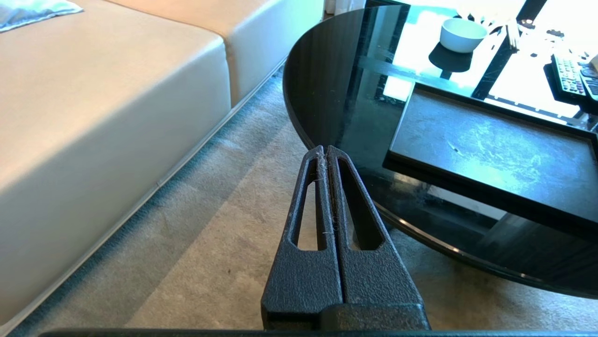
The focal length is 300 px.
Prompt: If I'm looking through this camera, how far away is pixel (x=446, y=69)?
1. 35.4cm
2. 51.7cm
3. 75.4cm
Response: 3

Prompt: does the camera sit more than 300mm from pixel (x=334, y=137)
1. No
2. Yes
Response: 2

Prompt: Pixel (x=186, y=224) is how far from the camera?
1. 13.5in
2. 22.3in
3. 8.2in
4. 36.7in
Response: 4

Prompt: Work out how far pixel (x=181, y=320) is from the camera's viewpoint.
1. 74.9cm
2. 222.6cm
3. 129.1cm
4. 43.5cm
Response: 1

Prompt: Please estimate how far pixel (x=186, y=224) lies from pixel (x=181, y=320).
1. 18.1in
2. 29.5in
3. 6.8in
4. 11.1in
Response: 4

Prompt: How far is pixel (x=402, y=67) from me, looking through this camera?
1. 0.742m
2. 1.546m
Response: 1

